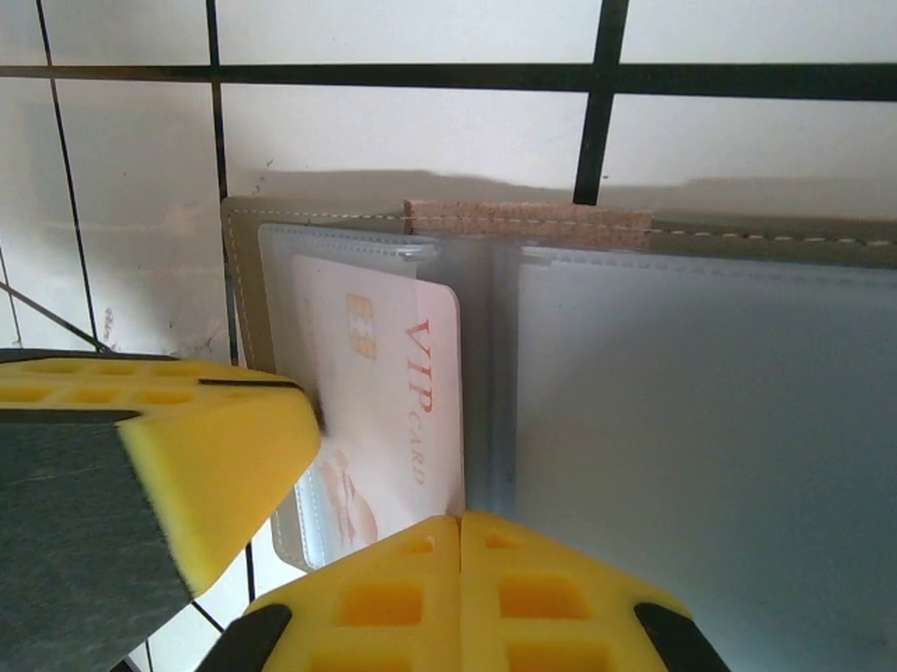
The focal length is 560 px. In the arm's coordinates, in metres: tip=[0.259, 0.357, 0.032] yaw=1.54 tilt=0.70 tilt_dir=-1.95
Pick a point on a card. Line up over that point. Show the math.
Card: pixel (381, 335)
Where the gripper would land: (493, 519)
Gap right in the picture ≈ -0.022 m
Gap up in the picture ≈ 0.032 m
Picture right, in the arm's axes = (cos(yaw), sin(yaw)) = (cos(1.54), sin(1.54)) = (0.031, 1.000)
Picture up, in the arm's axes = (-sin(yaw), cos(yaw)) = (-1.000, 0.031)
Move = gap right × picture right + gap up × picture up = -0.022 × (0.031, 1.000) + 0.032 × (-1.000, 0.031) = (-0.033, -0.021) m
Goal = tip + move = (0.259, 0.357) + (-0.033, -0.021) = (0.226, 0.336) m
Length of the move = √((-0.033)² + (-0.021)²) = 0.039 m
Lined up before the move (within 0.02 m)? 0.039 ≥ 0.02, so no
